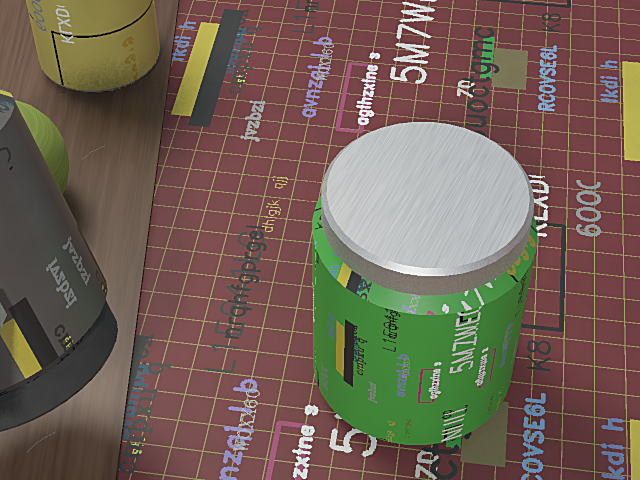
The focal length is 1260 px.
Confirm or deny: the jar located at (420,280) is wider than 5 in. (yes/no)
No
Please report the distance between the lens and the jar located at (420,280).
17.8 in
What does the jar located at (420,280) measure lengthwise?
5.3 in
